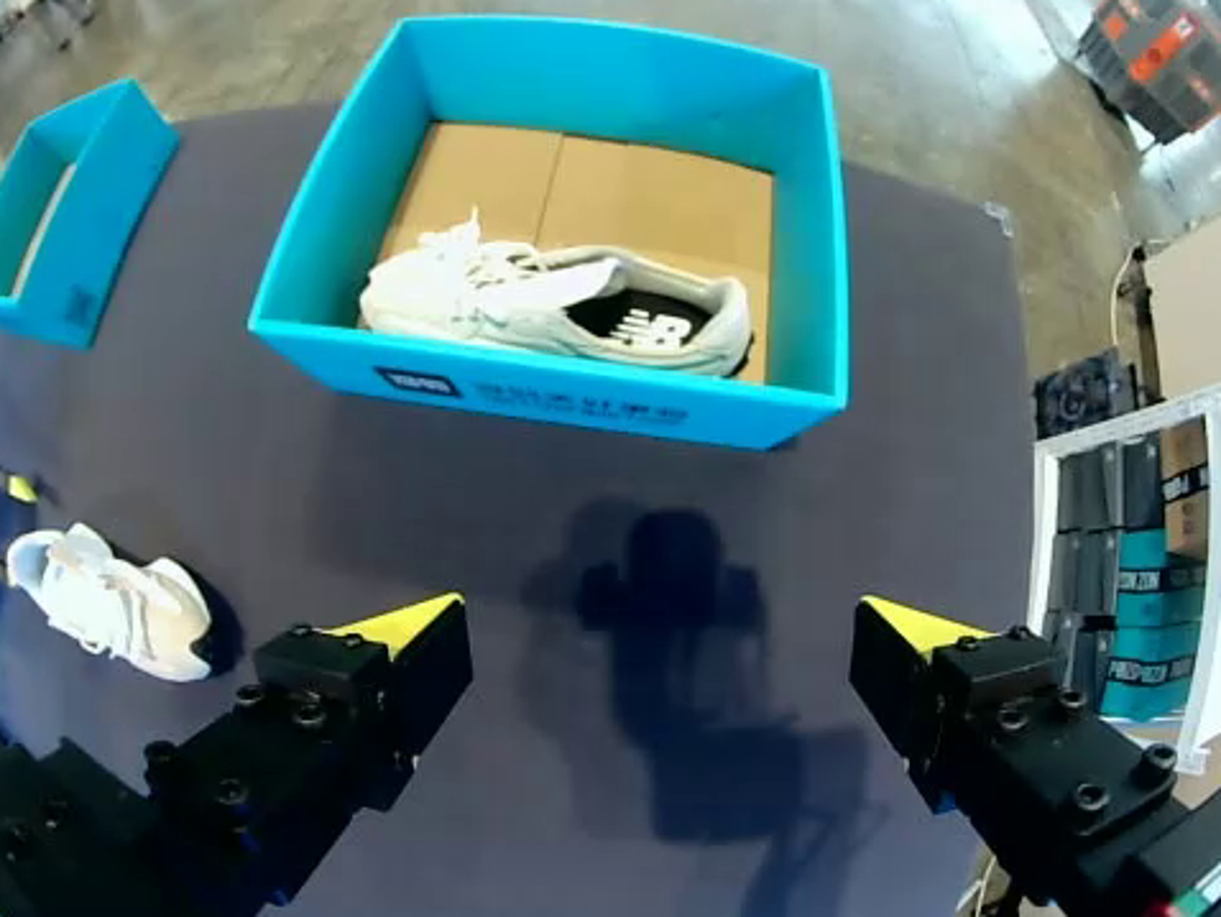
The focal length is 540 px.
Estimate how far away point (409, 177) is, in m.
0.439
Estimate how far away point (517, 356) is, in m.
0.279
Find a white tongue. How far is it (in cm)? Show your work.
Pixel: (563, 287)
Opposite edges: (484, 304), (617, 276)
Size in pixels = sqrt((617 - 484)^2 + (304 - 276)^2) = 136 px
Real size: about 8.5 cm
Distance from the camera = focal length * real size / size in pixels = 540 * 8.5 / 136 = 33.8 cm
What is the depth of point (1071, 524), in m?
1.115
